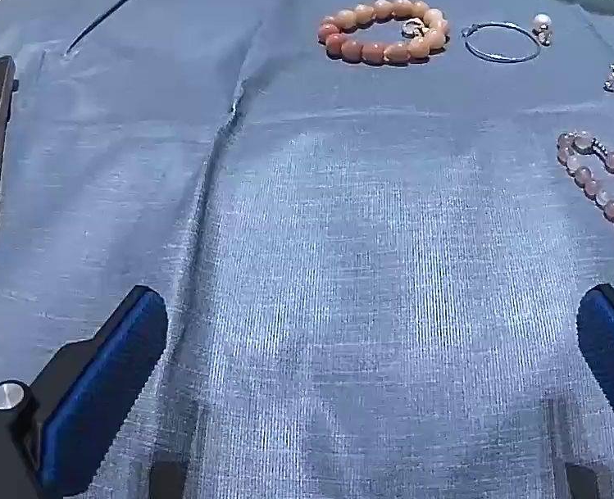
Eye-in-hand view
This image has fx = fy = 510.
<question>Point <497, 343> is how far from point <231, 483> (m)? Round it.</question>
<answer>About 0.09 m apart.</answer>
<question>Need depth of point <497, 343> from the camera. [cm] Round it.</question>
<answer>Looks like 14 cm.</answer>
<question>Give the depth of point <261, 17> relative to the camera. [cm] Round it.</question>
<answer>About 30 cm from the camera.</answer>
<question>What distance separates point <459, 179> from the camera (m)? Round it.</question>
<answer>Point <459, 179> sits about 0.18 m away.</answer>
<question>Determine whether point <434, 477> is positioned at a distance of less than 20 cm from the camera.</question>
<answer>Yes</answer>
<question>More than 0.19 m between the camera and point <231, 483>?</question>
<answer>No</answer>
